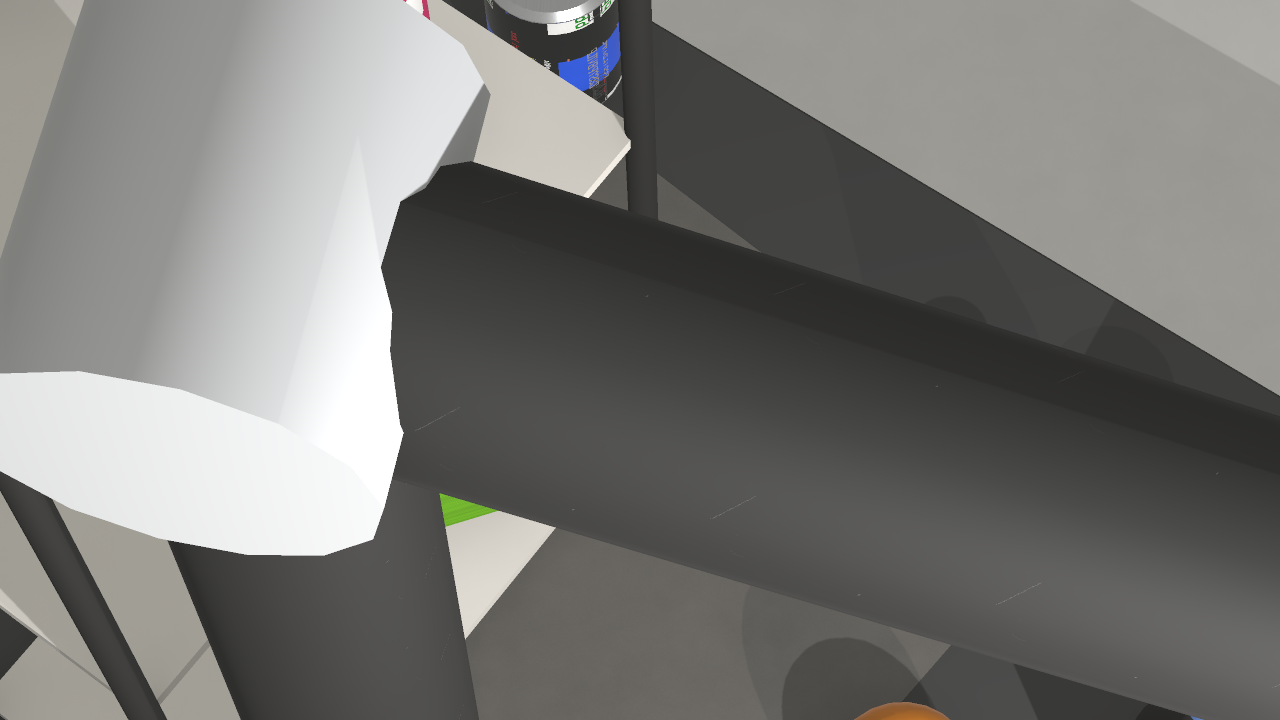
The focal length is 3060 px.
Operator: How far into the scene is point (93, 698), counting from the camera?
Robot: 5.1ft
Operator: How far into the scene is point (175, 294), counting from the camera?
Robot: 2.3ft
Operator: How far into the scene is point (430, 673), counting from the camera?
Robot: 3.3ft
